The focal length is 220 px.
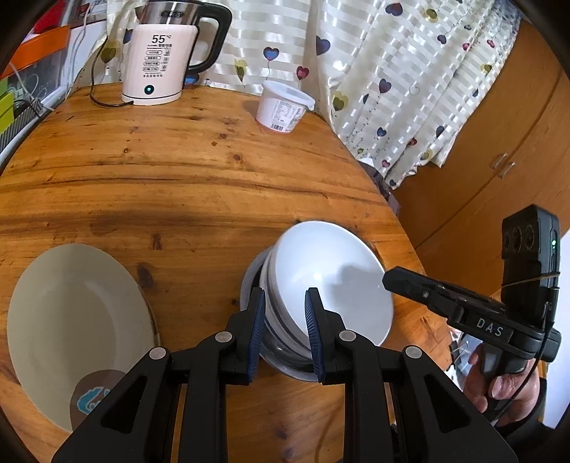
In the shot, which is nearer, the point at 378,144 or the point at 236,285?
the point at 236,285

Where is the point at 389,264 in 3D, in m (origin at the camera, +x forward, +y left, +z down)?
(0.322, -0.170, 0.041)

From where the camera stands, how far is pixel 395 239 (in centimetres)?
37.3

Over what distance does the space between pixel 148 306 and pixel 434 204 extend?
110.7 cm

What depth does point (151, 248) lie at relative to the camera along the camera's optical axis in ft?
0.608

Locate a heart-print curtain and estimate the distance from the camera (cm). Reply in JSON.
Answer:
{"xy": [392, 71], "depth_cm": 58.1}

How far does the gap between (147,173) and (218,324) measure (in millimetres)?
204

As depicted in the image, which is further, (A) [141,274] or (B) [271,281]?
(A) [141,274]

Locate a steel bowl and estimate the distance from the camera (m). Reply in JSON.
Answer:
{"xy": [285, 363], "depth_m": 0.129}

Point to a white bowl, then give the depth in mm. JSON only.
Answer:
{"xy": [331, 274], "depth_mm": 179}

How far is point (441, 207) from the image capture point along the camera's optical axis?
81.9cm

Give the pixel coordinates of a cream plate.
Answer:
(75, 321)

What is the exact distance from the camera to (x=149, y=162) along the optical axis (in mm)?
243

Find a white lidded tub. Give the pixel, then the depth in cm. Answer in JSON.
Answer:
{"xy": [283, 107], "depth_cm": 37.3}

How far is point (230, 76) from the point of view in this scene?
1.551ft

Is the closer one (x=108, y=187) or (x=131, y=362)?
(x=131, y=362)

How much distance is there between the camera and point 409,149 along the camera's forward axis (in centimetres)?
82.1

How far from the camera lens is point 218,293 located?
191 mm

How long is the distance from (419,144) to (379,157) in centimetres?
21.4

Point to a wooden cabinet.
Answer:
[499, 142]

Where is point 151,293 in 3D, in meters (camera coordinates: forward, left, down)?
(0.163, 0.116, 0.048)

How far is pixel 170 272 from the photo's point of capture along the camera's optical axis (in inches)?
7.14

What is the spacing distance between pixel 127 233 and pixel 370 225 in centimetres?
35.6
